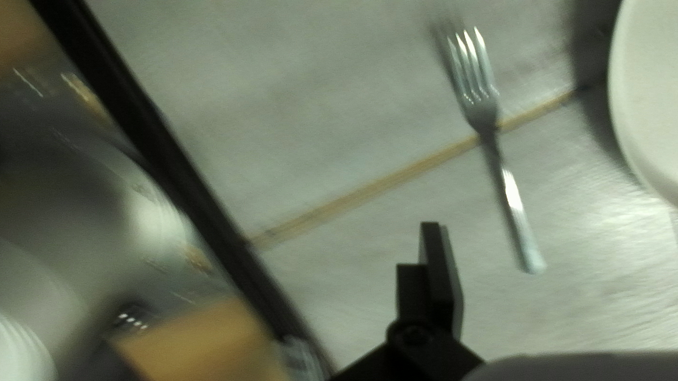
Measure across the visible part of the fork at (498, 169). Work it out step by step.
Physical size ~ 18.6 cm
Edge pixels: (458, 30), (528, 273)
Apparent size = sqrt((528 - 458)**2 + (273 - 30)**2) = 253 px
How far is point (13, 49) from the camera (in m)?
0.30
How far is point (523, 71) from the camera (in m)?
0.32
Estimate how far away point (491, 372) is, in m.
0.08
